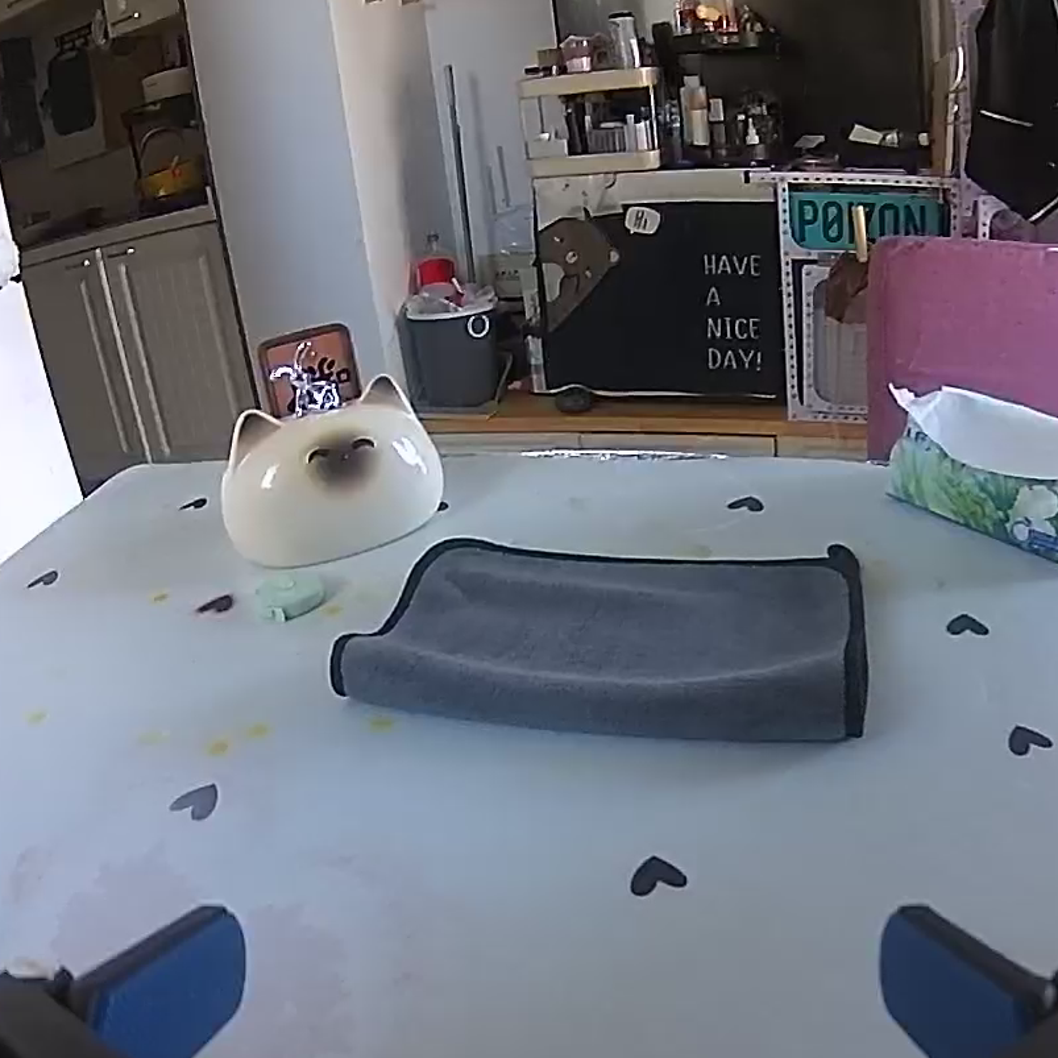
Prompt: Were the photo reflected across its horizontal midline, where would the white cat-shaped bowl @ (326, 485) end up, right or left? Answer in JSON.
Response: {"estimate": "left"}

Prompt: Which side of the frame should the arm head for if it wants to touch the tissue box @ (1028, 480): left or right? Answer in JSON.
Response: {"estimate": "right"}

